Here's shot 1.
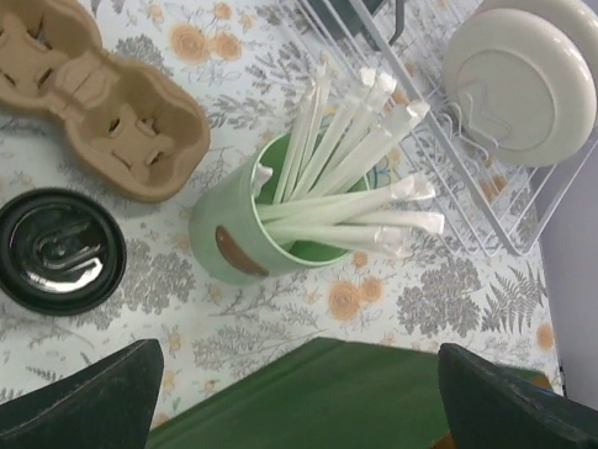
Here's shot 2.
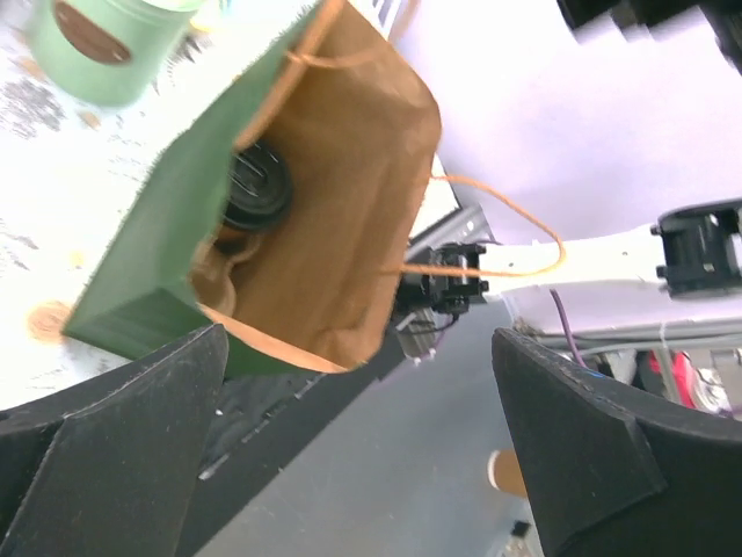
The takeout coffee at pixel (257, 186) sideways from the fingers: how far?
88 millimetres to the left

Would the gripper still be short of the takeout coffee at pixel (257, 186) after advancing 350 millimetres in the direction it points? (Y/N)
N

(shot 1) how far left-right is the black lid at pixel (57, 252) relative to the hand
163 millimetres to the left

